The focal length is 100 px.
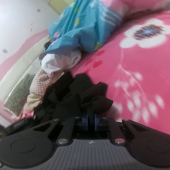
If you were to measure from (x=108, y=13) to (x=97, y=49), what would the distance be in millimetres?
186

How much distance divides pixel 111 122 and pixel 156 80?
11.9 centimetres

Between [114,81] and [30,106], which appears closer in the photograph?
[114,81]

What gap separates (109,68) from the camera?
10.45 inches

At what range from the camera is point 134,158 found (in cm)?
3.6

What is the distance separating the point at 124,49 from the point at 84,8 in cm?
51.8

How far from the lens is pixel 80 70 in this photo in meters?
0.405

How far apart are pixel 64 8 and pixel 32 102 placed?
211.3cm

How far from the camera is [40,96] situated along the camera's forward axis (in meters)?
0.501

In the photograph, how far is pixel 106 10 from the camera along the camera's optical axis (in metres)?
0.346

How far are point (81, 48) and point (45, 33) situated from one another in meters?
1.341

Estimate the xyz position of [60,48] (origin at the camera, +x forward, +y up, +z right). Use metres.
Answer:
(0.382, 0.155, -0.103)

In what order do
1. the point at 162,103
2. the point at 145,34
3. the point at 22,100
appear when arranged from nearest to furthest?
1. the point at 162,103
2. the point at 145,34
3. the point at 22,100

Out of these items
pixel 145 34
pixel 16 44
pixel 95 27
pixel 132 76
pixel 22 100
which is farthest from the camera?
pixel 16 44

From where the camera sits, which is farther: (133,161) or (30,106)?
(30,106)

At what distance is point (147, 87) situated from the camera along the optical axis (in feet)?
0.461

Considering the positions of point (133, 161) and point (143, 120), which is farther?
point (143, 120)

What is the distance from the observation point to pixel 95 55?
40.8 centimetres

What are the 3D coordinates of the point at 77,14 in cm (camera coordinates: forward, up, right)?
(58.9, 52.5, -6.8)

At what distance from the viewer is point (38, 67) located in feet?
3.830

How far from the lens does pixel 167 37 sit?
171 mm

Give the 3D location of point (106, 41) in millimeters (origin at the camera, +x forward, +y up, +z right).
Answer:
(431, 210, 99)

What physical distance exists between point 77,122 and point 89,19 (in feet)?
2.063
